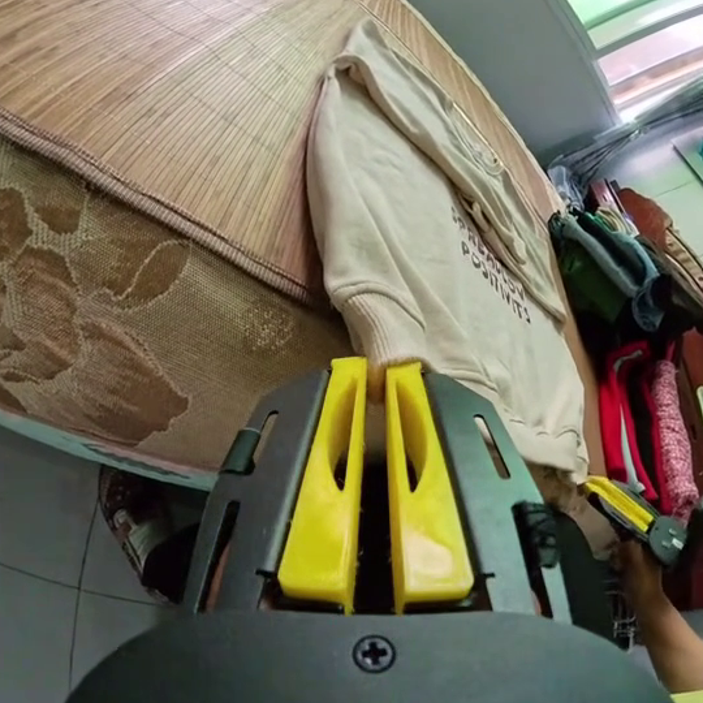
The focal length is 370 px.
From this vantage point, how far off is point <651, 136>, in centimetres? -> Approximately 178.7 centimetres
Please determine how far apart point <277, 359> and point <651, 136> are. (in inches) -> Approximately 120.3 inches
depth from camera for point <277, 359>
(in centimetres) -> Approximately 22.3 centimetres
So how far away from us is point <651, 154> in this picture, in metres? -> Approximately 1.861 metres
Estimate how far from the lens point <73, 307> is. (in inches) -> Approximately 6.4 inches
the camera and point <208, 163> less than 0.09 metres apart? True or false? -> False
